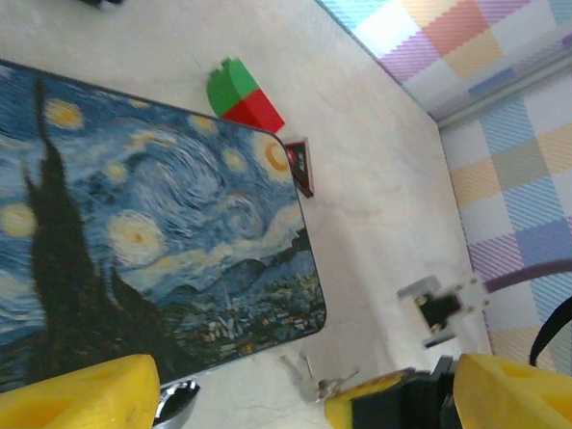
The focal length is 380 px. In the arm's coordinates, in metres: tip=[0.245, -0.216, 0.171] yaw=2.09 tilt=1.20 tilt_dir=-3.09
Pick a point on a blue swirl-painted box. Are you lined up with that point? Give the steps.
Blue swirl-painted box: at (145, 213)
Going straight down, the gripper lands at: (63, 411)
Gap right in the image ~ -0.017 m (as if seen from straight overhead; perspective puts the point's pixel right of the landing spot)
Gap up in the image ~ 0.071 m
Image right, in the arm's axes = (cos(yaw), sin(yaw)) = (cos(2.09), sin(2.09)) = (-0.496, 0.868)
Image up, in the arm's axes = (-sin(yaw), cos(yaw)) = (-0.868, -0.496)
Move = gap right * image right + gap up * image up = -0.017 * (-0.496, 0.868) + 0.071 * (-0.868, -0.496) = (-0.053, -0.050) m
Goal = tip + move = (0.245, -0.216) + (-0.053, -0.050) = (0.192, -0.266) m
Distance to move = sqrt((-0.053)**2 + (-0.050)**2) = 0.073 m
Lined up (within 0.02 m)? 0.073 >= 0.02, so no
